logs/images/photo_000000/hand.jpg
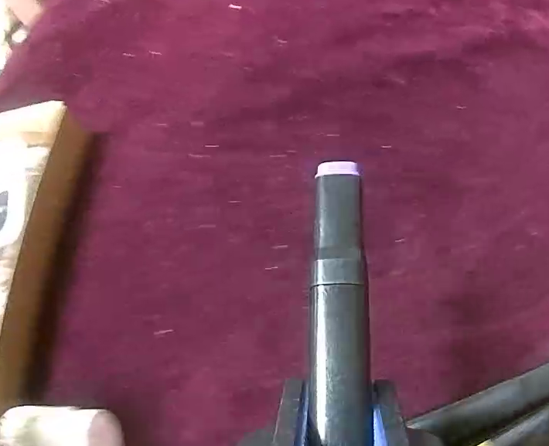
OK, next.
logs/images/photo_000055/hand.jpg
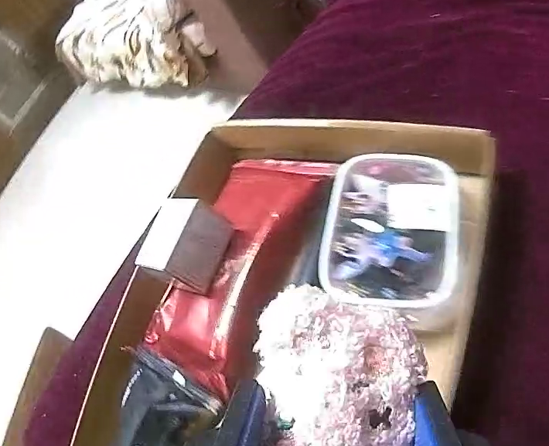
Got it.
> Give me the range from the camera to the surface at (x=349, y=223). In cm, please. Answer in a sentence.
It's roughly 25 cm from the lens.
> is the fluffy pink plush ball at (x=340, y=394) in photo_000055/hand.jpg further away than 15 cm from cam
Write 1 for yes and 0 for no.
0
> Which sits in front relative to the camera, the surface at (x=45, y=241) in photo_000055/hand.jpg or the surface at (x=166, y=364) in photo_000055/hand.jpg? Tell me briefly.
Looks like the surface at (x=166, y=364) in photo_000055/hand.jpg.
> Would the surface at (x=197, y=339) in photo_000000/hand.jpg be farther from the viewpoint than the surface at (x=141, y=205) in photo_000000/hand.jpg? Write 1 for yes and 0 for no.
0
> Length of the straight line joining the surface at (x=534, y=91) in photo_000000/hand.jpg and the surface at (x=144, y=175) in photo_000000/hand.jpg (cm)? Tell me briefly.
Best guess: 22 cm.
